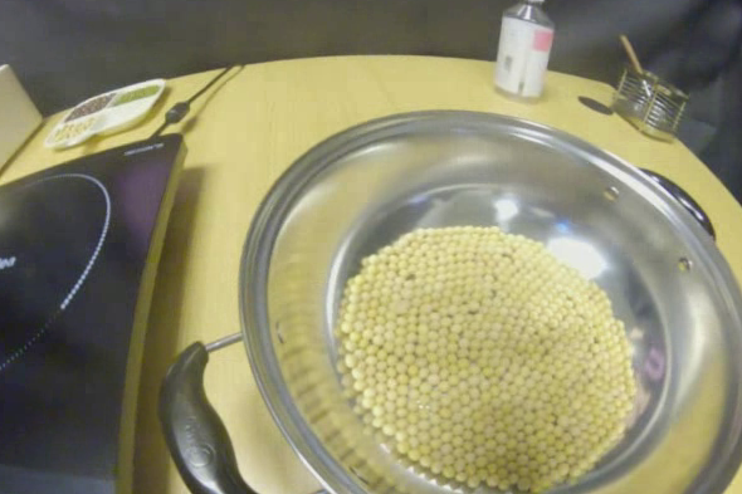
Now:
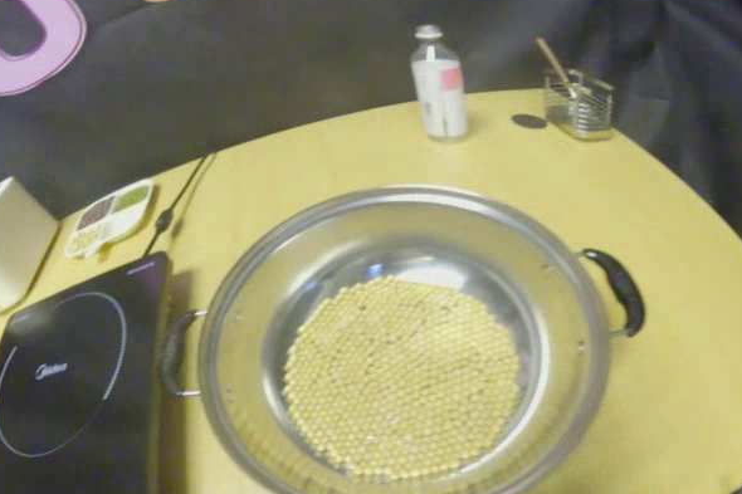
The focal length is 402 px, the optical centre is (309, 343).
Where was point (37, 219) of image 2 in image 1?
[20, 109]
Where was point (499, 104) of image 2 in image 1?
[566, 84]
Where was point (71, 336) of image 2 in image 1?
[30, 229]
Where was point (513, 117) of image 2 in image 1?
[579, 98]
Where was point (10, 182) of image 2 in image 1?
[3, 69]
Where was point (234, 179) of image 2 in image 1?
[265, 89]
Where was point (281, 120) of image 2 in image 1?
[329, 45]
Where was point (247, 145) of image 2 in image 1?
[284, 63]
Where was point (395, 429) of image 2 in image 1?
[489, 400]
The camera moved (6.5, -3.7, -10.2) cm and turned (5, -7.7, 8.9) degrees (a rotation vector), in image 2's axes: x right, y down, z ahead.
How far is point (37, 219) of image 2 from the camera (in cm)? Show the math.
Match in image 1: (20, 109)
Lens distortion: too large to triangulate
Depth ≈ 57.8 cm
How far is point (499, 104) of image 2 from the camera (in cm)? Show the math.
Match in image 1: (566, 84)
Lens distortion: too large to triangulate
Depth ≈ 50.7 cm
